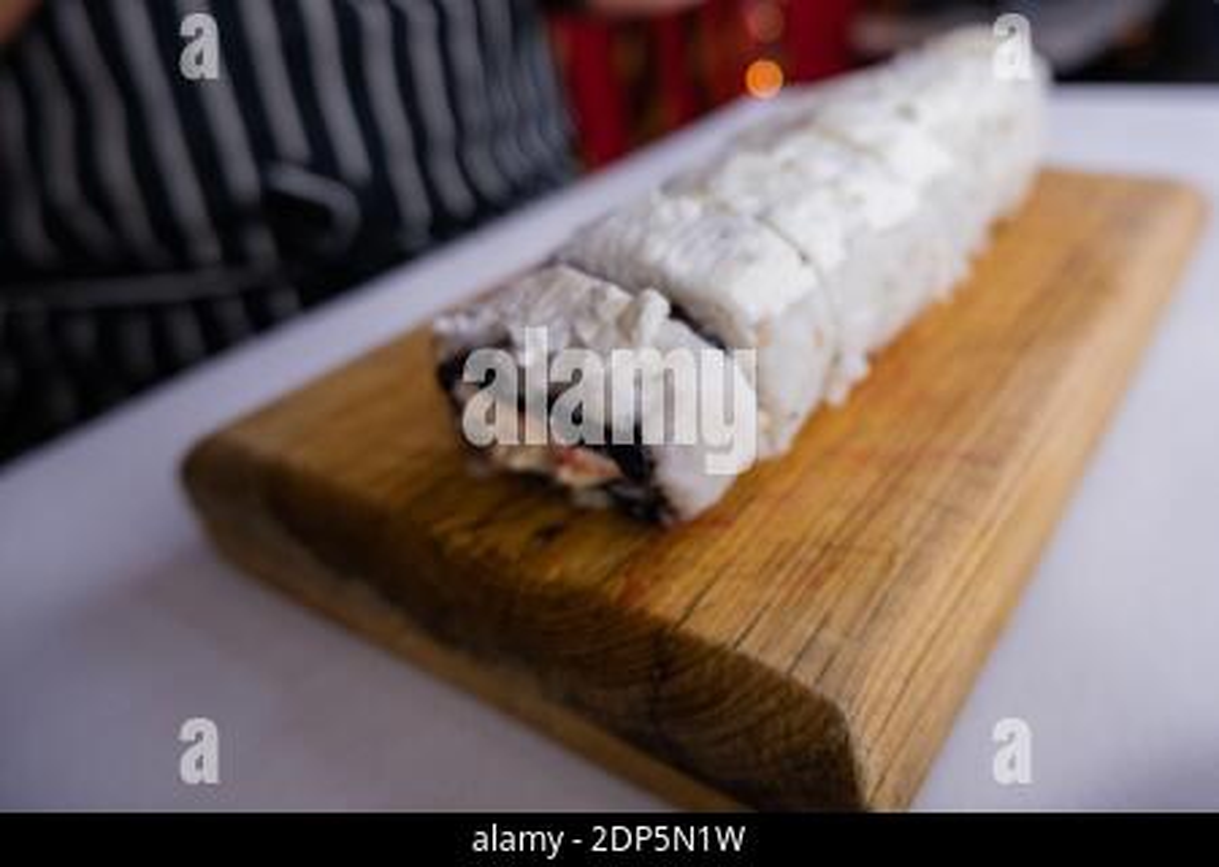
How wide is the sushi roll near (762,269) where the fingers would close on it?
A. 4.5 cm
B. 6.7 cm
A. 4.5 cm

